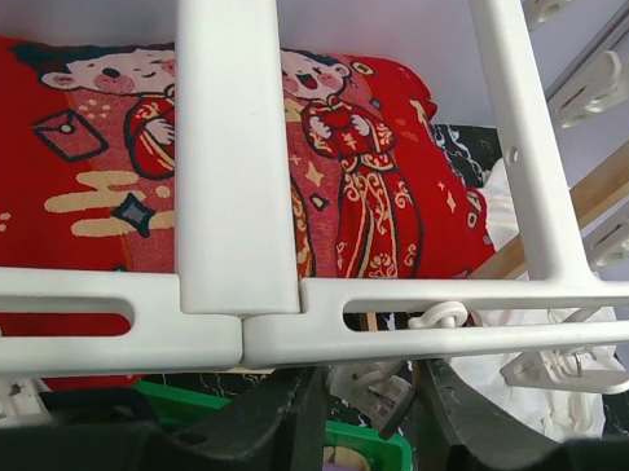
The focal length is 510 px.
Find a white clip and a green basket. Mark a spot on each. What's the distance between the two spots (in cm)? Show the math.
White clip: at (605, 83), depth ≈ 22.0 cm
Green basket: at (179, 406), depth ≈ 44.8 cm
Difference across the image ≈ 34.2 cm
Depth difference = 44.8 - 22.0 = 22.8 cm
Distance = sqrt(difference across the image^2 + depth difference^2) = sqrt(34.2^2 + 22.8^2) = 41.1 cm
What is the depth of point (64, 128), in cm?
40.1
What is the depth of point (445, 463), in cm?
6.0
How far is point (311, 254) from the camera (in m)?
0.481
